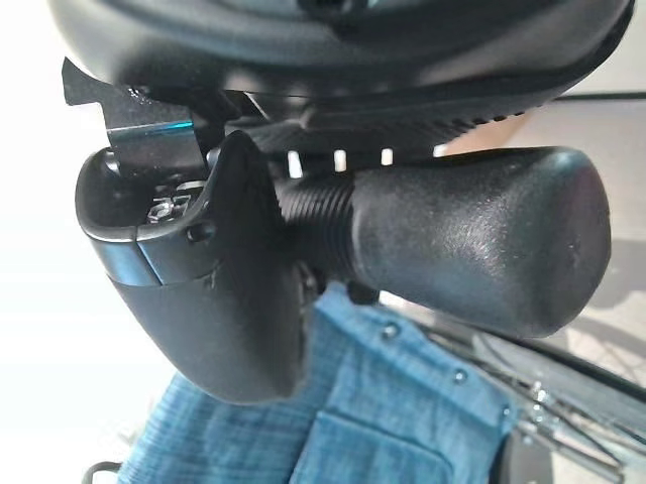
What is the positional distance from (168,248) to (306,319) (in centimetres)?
4.3

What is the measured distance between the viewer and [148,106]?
5.4 cm

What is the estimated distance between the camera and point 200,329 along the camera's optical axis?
0.208 ft

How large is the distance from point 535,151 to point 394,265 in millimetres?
32

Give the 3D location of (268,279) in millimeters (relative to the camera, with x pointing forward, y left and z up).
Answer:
(67, 12, -6)

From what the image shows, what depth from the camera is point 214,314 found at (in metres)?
0.061

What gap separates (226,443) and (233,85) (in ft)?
0.520

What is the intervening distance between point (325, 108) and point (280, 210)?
0.091ft

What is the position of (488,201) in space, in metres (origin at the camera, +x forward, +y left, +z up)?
(0.052, -0.028, 0.009)

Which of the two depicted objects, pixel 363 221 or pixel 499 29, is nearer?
pixel 499 29

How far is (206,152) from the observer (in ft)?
0.188

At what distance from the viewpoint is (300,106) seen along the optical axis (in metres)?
0.057

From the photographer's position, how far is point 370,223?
2.62 inches

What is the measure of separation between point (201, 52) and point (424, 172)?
1.73 inches

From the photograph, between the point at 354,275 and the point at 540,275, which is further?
the point at 354,275

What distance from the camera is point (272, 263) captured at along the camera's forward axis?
2.69 inches

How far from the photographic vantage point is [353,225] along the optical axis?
0.227 feet

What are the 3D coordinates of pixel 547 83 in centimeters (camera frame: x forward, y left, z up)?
(5.2, -3.9, 2.9)

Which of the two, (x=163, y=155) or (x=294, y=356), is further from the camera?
(x=294, y=356)

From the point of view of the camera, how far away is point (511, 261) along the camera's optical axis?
51 mm

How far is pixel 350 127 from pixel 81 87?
0.050 metres
